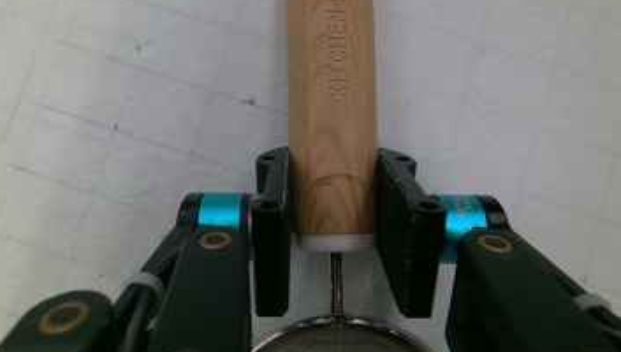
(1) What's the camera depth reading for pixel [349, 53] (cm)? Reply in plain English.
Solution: Pixel [349, 53] sits about 8.7 centimetres away.
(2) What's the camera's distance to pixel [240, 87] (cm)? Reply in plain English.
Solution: It's 11.3 centimetres away.
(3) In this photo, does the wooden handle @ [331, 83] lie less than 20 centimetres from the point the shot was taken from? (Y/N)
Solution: Y
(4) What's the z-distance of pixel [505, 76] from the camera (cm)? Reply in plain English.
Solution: 11.8 centimetres, roughly.
